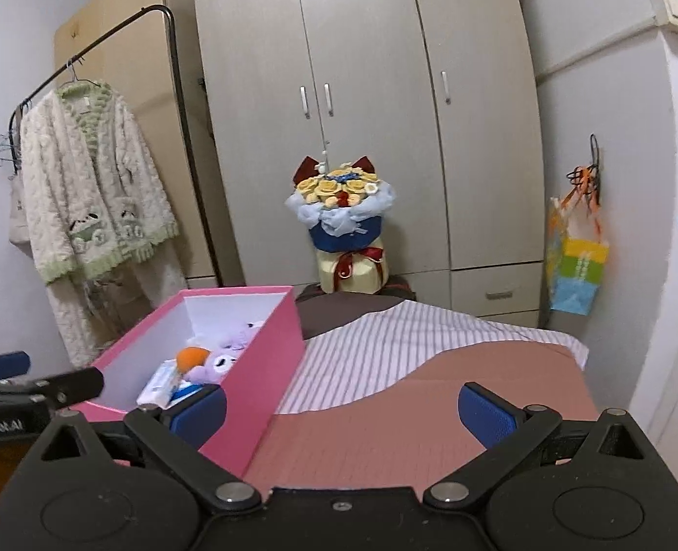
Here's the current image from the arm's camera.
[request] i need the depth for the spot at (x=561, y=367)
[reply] Roughly 427 mm.
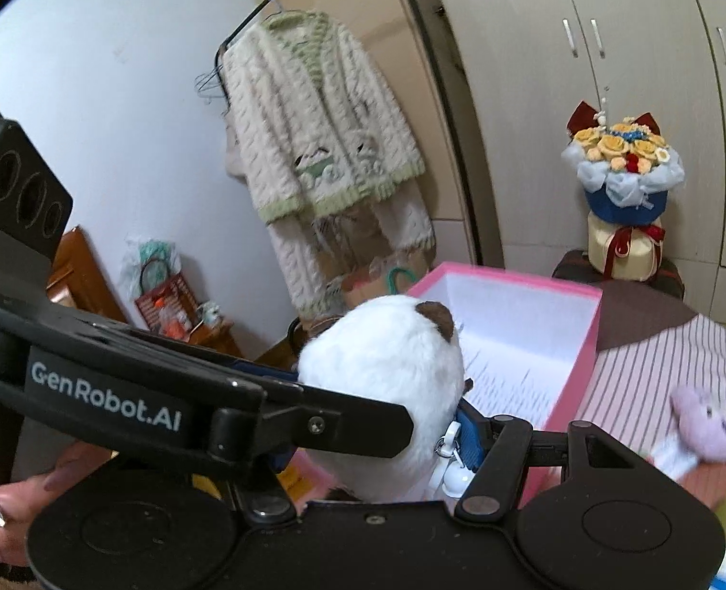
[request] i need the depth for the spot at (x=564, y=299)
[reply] Roughly 336 mm.
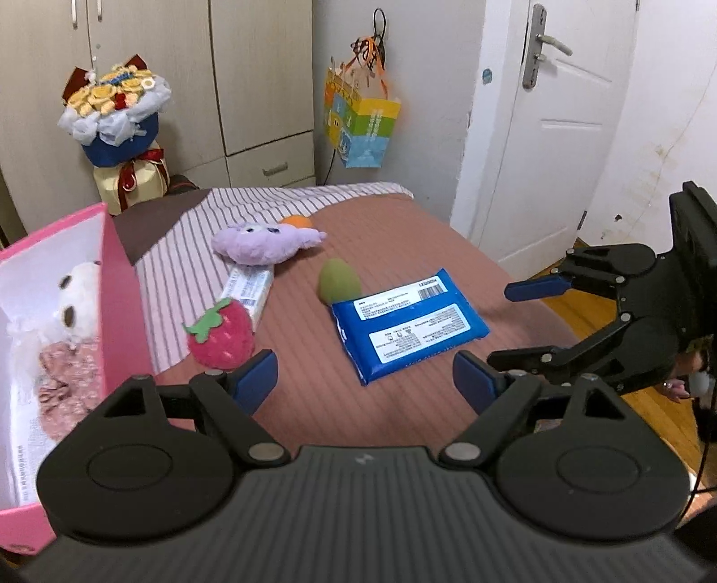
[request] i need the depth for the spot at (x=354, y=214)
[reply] Roughly 462 mm.
